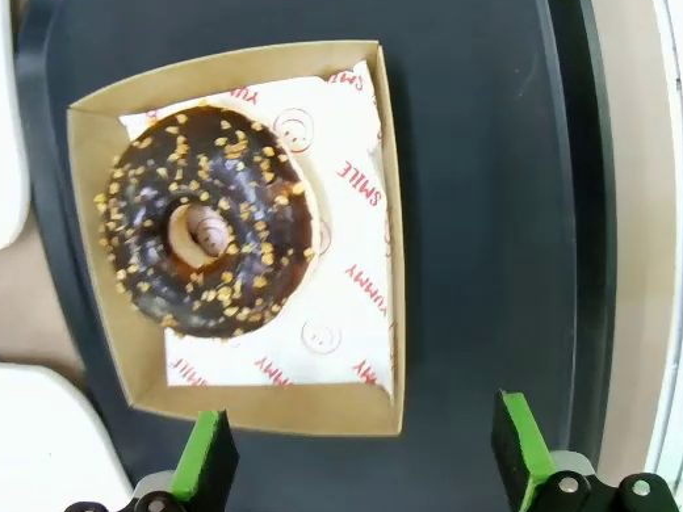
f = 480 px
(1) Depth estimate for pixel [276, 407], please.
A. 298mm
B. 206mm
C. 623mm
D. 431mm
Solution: B
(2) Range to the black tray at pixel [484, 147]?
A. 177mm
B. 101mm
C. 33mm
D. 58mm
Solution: A
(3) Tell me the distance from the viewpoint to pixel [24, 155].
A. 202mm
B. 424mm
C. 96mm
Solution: A
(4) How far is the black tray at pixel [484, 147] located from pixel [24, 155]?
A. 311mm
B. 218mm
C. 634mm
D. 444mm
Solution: B
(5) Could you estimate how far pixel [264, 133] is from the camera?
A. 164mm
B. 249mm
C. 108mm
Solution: A
